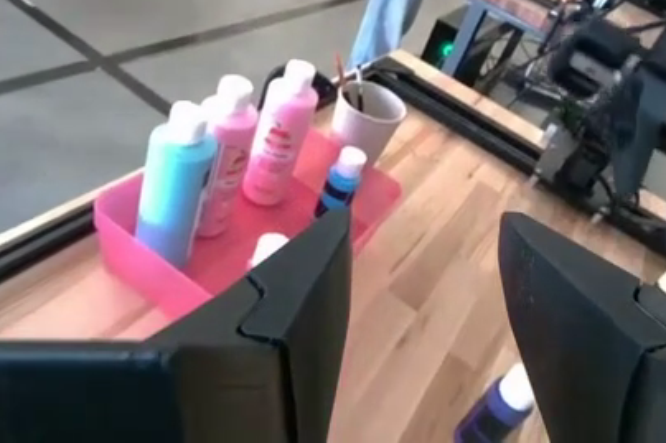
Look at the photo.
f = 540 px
Operator: If you cropped inward from the right edge of this photo, which would be cut off first, the white cap at x=513, y=387 or the tiny blue bottle at x=345, y=173?
A. the white cap B. the tiny blue bottle
Robot: A
Operator: If a reach ended at the white cap at x=513, y=387 instead of the tiny blue bottle at x=345, y=173, which way must the arm go to fix it, left or right?
A. right B. left
Robot: B
Operator: If objects in the photo were listed from top to bottom, which of the tiny blue bottle at x=345, y=173 or the white cap at x=513, y=387 would come later?
A. the tiny blue bottle B. the white cap
Robot: B
